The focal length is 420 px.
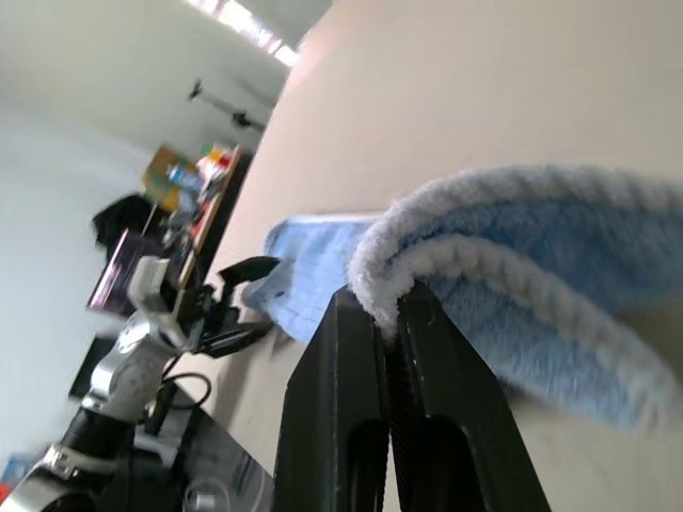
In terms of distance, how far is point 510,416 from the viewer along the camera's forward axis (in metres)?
0.060

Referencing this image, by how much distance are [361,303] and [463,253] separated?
2.3 centimetres

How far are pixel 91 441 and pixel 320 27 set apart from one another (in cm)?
78.1

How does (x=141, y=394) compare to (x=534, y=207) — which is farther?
(x=141, y=394)

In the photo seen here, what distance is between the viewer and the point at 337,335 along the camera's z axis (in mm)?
69

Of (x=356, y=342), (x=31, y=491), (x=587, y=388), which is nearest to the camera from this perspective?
(x=356, y=342)

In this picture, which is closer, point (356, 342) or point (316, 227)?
point (356, 342)

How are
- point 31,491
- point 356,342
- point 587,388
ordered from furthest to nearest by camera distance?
point 31,491 > point 587,388 > point 356,342

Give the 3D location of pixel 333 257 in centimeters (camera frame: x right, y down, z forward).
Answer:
(-0.3, 0.3, 33.2)

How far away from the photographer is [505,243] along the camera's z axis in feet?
0.290

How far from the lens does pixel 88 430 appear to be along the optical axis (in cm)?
35.7

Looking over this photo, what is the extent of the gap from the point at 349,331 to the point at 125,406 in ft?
1.227

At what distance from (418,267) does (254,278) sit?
35.8 cm

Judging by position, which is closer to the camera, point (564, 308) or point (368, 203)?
point (564, 308)

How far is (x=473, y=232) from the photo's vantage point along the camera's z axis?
0.279 ft

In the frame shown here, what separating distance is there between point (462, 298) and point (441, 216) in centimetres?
2.0

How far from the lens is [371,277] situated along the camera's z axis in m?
0.076

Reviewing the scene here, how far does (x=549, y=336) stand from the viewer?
0.092 meters

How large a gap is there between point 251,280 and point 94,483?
220mm

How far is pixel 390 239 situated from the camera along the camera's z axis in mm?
78

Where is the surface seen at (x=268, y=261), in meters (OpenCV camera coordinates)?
(-0.068, 0.008, 0.418)

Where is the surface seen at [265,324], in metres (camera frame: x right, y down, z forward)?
(-0.068, 0.067, 0.396)

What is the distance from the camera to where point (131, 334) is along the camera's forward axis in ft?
1.280
